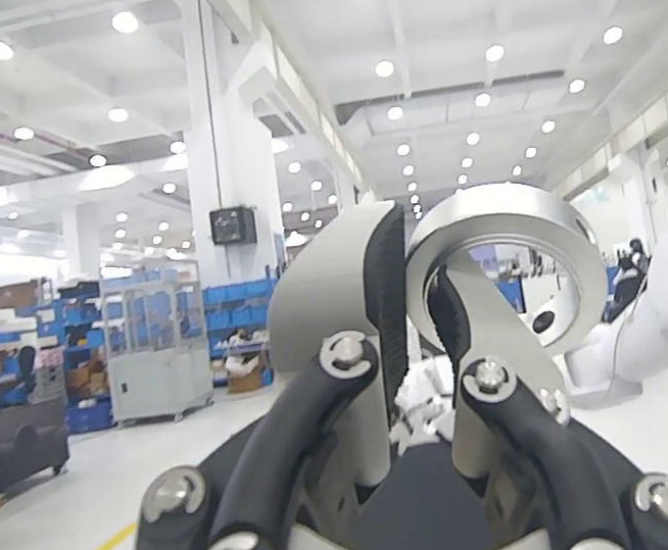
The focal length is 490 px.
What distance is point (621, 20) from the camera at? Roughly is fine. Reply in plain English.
Around 6.7 metres.
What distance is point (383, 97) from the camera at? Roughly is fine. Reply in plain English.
Around 8.9 metres.
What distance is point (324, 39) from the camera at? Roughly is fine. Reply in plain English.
Around 7.3 metres.
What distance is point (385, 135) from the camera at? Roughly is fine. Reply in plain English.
Around 9.1 metres.
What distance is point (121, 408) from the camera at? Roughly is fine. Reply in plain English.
Around 6.4 metres.
